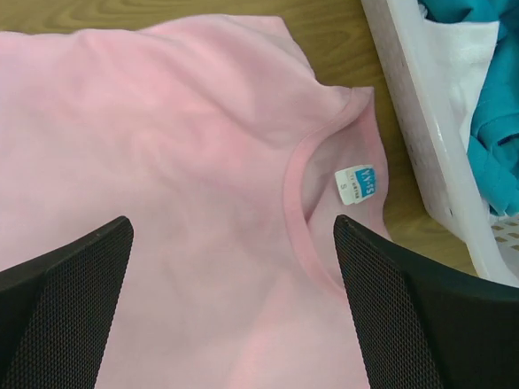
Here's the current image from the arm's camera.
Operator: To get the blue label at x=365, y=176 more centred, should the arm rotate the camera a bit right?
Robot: yes
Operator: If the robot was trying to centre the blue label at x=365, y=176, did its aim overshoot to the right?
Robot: no
